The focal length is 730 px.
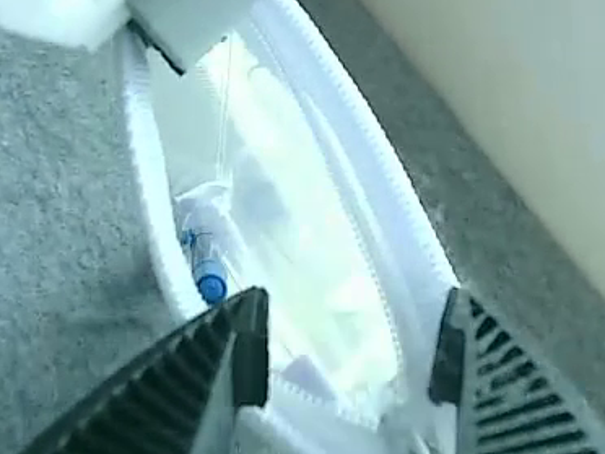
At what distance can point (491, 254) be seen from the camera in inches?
17.27

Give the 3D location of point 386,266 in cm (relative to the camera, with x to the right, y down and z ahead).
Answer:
(1.5, 0.7, 13.4)

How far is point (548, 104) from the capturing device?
481 millimetres

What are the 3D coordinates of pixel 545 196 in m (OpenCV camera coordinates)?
(0.165, -0.021, 0.494)

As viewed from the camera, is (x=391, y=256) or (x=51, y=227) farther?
(x=51, y=227)

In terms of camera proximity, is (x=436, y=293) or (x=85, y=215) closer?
(x=436, y=293)

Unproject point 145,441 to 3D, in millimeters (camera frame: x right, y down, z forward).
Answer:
(-19, 26, 93)

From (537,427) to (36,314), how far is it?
0.239m

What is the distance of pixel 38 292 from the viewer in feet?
0.975

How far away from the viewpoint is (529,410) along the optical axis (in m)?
0.096

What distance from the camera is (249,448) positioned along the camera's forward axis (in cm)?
30.0

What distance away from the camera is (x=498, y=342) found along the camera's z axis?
0.363 ft

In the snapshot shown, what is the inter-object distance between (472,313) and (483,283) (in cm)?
31.2

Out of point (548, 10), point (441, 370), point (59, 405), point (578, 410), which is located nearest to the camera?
point (578, 410)

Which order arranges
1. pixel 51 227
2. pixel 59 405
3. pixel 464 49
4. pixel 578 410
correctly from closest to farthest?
1. pixel 578 410
2. pixel 59 405
3. pixel 51 227
4. pixel 464 49

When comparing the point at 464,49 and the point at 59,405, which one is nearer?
the point at 59,405

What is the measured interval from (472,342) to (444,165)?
370mm

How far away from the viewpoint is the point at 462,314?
4.60 inches

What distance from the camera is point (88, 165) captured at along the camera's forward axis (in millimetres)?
344

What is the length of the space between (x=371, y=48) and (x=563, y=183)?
0.530 ft

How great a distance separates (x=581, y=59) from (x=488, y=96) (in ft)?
0.241

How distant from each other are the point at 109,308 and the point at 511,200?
28.2 centimetres

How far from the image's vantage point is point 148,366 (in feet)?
0.343
